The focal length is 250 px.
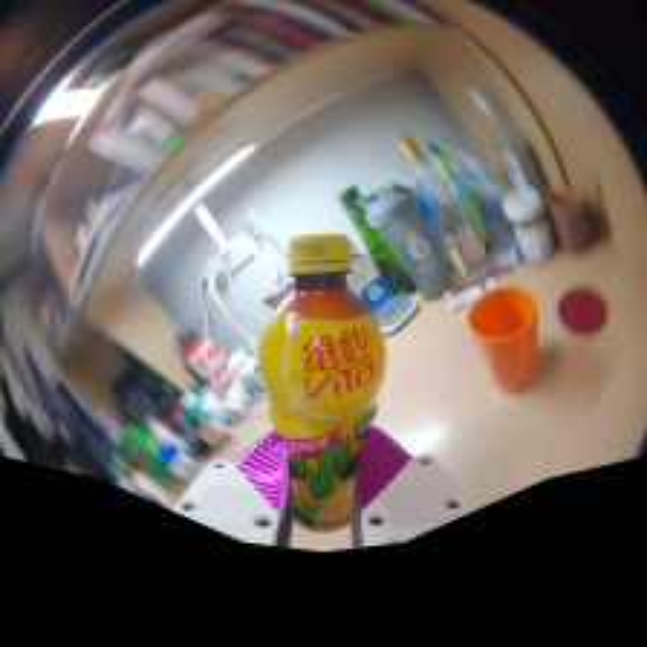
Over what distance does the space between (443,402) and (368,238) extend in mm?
334

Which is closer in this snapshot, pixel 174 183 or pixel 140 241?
pixel 174 183

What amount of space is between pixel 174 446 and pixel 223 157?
63.2 cm

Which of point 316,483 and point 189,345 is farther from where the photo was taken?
point 189,345

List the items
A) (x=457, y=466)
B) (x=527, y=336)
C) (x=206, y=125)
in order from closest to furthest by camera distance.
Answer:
(x=527, y=336), (x=457, y=466), (x=206, y=125)

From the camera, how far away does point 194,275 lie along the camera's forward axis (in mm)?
707

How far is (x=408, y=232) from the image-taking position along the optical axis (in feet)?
1.233

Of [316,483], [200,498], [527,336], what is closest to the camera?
[200,498]

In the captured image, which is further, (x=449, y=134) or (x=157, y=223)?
(x=449, y=134)

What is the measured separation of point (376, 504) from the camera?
68mm

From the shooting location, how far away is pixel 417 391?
0.306 m

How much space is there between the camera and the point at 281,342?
0.287ft

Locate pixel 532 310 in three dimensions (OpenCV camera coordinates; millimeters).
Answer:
(196, -11, 176)

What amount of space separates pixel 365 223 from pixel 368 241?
1.40 inches

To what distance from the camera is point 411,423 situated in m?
0.271

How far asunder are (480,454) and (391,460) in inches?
6.49

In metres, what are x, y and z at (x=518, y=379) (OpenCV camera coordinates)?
(0.193, 0.058, 0.191)

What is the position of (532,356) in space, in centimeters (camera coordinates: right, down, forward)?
(20.1, 3.4, 17.8)

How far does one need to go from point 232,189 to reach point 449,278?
59.2 cm

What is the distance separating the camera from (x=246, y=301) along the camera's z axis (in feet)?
2.458

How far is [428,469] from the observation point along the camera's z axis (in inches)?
3.24

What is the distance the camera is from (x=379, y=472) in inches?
3.44

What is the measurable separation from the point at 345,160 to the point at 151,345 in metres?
0.713
